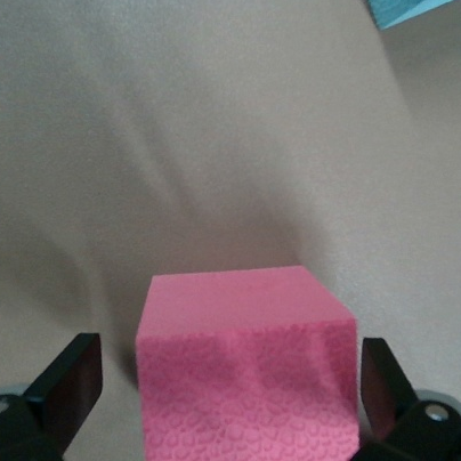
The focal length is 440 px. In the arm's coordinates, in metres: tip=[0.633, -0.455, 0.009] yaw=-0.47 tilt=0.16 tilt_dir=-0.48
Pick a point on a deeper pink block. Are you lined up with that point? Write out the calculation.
Deeper pink block: at (248, 353)
Going straight down, the gripper lands at: (232, 359)
Error right in the image ≈ 0.001 m
Error up in the image ≈ 0.023 m
Image right, in the arm's axes = (cos(yaw), sin(yaw)) = (cos(-0.47), sin(-0.47)) = (0.892, -0.453)
Image up, in the arm's axes = (-sin(yaw), cos(yaw)) = (0.453, 0.892)
Move = error right × image right + error up × image up = 0.001 × (0.892, -0.453) + 0.023 × (0.453, 0.892) = (0.011, 0.020) m
New position = tip + move = (0.633, -0.455) + (0.011, 0.020) = (0.644, -0.435) m
Distance to move = √(0.011² + 0.020²) = 0.023 m
Lined up (within 0.02 m)? 0.023 ≥ 0.02, so no
